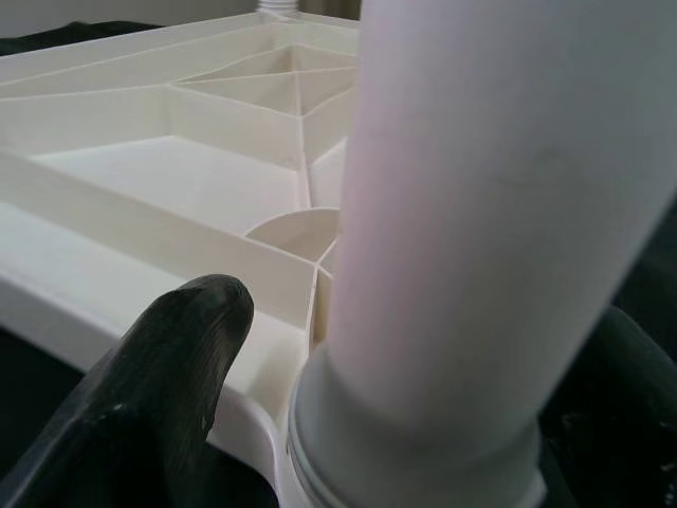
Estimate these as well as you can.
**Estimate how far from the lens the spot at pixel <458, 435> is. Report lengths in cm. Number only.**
6.2

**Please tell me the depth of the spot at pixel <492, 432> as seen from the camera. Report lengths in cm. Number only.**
6.4

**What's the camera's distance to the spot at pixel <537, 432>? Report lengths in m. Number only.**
0.069

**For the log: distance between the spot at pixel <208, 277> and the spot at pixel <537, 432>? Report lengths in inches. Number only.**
2.7

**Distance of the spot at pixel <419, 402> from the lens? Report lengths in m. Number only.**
0.060

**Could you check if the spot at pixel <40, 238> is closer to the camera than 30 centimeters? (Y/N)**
Y.

